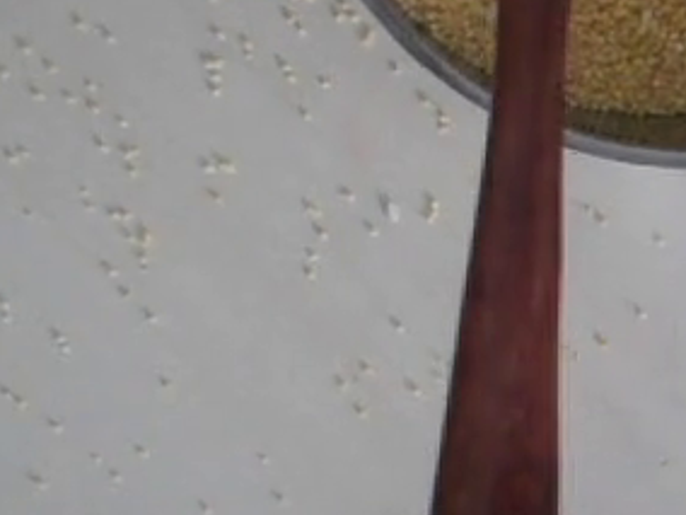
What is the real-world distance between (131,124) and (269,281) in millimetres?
44

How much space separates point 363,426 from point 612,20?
0.11 meters

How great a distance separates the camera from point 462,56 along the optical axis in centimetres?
19.8

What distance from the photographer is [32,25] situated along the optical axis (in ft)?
0.85

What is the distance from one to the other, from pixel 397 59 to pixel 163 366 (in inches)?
3.38

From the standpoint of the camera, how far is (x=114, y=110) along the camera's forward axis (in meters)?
0.26

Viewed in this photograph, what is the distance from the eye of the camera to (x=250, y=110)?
25.9 cm

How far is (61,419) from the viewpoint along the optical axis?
0.28 metres

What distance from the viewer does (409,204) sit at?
0.855 ft

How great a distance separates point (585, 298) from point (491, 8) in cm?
8.6

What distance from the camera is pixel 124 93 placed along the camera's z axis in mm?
260

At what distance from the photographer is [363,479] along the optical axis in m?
0.28

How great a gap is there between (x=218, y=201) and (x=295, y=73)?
1.28 inches

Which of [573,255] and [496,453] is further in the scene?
[573,255]

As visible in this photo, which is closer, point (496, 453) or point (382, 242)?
point (496, 453)

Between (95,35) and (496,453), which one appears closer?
(496,453)

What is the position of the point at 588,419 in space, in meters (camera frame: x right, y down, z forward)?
(0.056, 0.037, 0.268)

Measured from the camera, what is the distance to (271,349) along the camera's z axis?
27.0 centimetres

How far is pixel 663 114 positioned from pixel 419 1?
0.159 feet

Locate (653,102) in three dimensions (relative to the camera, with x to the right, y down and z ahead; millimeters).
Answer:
(55, -27, 206)

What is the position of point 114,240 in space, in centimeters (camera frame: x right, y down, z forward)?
(-4.9, -0.4, 26.7)
